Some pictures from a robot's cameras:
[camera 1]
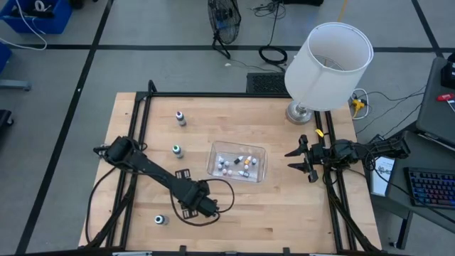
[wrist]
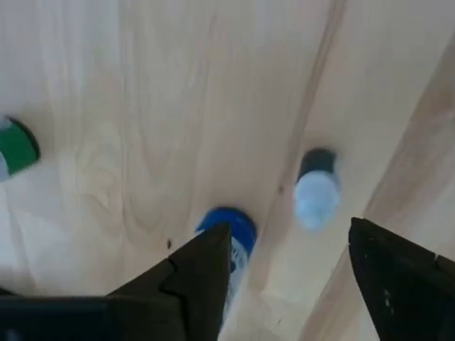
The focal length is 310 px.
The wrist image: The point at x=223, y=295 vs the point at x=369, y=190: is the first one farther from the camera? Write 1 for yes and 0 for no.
0

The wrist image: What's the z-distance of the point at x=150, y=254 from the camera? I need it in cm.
23.6 cm.

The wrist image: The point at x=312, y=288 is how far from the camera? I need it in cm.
19.8 cm.

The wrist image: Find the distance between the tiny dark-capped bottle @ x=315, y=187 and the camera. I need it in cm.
13.3 cm.

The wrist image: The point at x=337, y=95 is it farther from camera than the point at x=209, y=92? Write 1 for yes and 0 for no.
0

